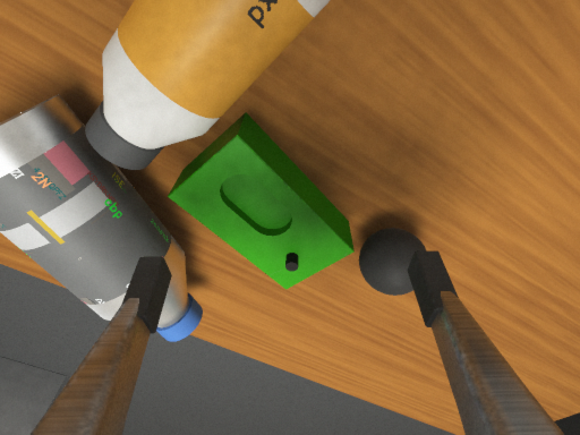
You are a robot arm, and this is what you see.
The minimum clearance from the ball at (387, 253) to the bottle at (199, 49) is 4 inches.
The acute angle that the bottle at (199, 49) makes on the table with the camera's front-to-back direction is 44 degrees.
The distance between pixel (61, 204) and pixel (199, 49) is 4 inches.
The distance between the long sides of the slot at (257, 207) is 1 inch.
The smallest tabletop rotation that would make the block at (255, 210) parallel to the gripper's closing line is 50 degrees.
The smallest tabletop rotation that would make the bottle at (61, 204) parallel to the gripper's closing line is 69 degrees.
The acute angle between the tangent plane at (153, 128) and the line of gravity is 59 degrees.
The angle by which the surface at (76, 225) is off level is 38 degrees.
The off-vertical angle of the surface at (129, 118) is 64 degrees.
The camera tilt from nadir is 37 degrees.
